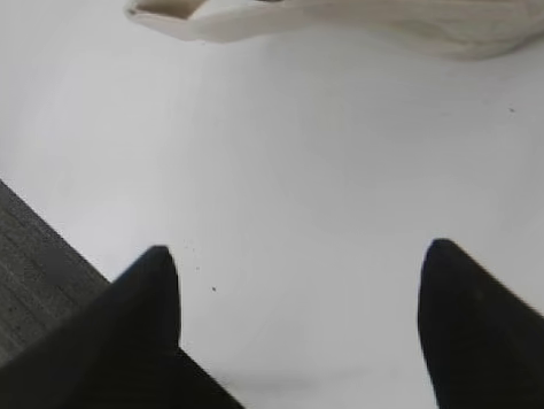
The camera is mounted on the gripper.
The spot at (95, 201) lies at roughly 279 millimetres from the camera.
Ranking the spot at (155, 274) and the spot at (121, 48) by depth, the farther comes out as the spot at (121, 48).
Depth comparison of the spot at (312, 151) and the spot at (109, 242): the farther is the spot at (109, 242).
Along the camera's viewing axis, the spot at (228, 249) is 241 millimetres out.
